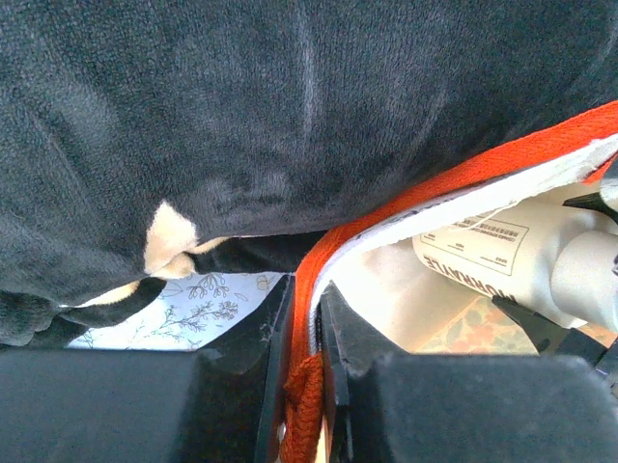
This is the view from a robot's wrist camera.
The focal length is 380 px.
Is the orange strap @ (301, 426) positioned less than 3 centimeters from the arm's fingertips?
Nope
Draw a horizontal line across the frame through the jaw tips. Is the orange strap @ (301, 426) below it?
Yep
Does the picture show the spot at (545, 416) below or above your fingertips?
Below
